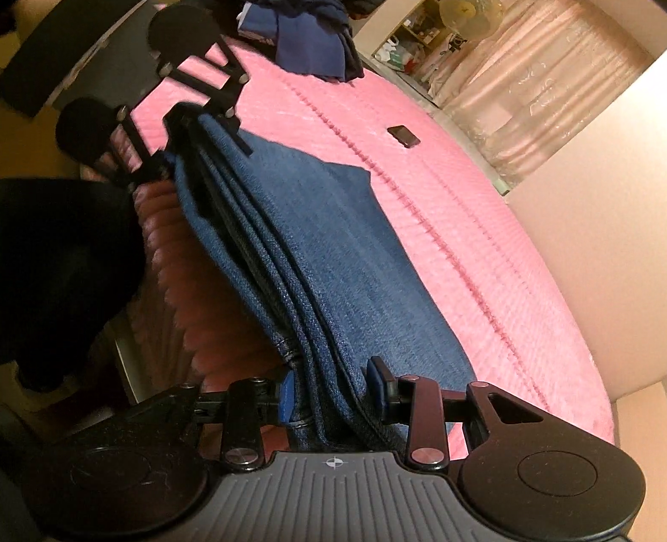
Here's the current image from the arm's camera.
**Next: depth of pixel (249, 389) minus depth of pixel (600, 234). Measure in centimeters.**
-92.1 cm

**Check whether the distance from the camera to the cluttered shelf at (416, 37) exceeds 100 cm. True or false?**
True

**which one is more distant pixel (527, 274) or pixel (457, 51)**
Pixel (457, 51)

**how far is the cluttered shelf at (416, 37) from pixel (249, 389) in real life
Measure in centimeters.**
270.4 cm

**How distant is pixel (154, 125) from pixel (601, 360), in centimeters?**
173.6 cm

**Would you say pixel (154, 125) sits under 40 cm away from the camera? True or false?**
True

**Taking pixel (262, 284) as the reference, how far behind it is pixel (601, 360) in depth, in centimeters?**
92.5 cm

